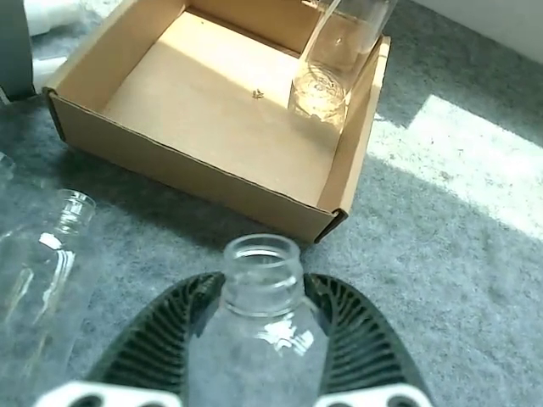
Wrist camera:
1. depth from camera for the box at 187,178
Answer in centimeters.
The box at 187,178 sits about 19.6 cm away.
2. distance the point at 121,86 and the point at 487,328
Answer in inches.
My estimate is 10.2 in.
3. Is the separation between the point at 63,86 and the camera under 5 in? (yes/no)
No
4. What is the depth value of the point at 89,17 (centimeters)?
Its depth is about 25.9 cm.
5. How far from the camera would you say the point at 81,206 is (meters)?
The depth is 0.195 m.
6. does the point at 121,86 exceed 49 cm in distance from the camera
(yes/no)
No
